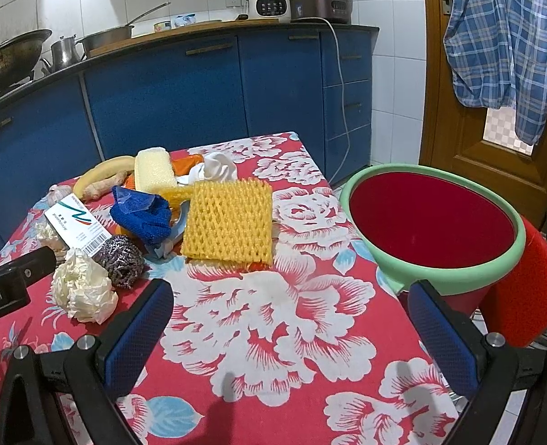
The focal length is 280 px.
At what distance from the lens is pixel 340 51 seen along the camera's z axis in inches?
38.80

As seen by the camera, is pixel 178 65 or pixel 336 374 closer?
pixel 336 374

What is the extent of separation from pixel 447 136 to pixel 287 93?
2.514 feet

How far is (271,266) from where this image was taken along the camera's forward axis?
244 millimetres

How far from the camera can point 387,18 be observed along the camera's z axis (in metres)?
0.967

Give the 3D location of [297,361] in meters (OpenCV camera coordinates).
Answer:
(0.015, 0.093, 0.169)

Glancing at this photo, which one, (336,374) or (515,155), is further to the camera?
(515,155)

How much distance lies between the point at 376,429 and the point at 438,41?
4.290ft

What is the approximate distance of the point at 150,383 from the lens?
159mm

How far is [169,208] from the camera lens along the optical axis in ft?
0.980

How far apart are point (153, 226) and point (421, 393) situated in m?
0.254

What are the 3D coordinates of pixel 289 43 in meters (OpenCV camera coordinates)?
(0.048, -0.616, 0.823)

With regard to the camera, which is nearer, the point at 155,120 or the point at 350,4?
the point at 155,120

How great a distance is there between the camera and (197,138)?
78.2 cm

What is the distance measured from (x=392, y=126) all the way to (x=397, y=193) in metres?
1.045

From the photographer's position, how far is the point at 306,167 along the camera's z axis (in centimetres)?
39.2

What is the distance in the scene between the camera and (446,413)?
116mm

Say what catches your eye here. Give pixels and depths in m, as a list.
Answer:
- wooden door [436, 63]: 0.908 m
